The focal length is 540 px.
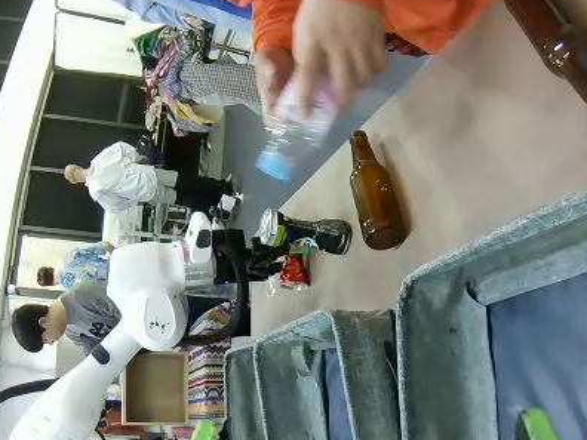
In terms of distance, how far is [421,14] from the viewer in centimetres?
66.6

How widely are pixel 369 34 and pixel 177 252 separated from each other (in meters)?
0.499

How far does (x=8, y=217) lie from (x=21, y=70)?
178.9 centimetres

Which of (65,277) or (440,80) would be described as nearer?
(440,80)

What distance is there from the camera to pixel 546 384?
40.0cm

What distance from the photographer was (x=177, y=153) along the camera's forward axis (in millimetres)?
5727

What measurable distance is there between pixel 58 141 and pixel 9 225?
1253 mm

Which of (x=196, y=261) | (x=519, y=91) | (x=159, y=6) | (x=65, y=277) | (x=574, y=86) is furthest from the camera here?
(x=65, y=277)

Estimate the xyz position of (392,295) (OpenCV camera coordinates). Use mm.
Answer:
(128, 98, 677)

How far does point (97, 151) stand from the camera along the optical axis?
6.425m

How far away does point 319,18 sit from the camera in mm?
466

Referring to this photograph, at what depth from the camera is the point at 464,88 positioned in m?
0.584

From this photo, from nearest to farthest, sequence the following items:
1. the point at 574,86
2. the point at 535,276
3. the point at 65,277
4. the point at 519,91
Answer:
the point at 574,86, the point at 535,276, the point at 519,91, the point at 65,277

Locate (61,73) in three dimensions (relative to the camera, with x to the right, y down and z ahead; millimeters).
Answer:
(-3019, -1922, 6279)

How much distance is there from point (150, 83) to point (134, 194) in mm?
2338

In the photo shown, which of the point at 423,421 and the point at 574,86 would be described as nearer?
the point at 574,86

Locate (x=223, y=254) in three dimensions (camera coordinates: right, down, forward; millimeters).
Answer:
(-117, 55, 874)

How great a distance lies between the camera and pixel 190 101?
9.419 ft

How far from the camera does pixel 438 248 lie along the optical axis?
0.597 metres

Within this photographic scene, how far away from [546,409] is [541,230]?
0.165 metres

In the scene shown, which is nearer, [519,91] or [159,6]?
[519,91]

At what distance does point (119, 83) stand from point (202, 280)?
6.406 m

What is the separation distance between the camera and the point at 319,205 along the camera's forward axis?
95.2 centimetres
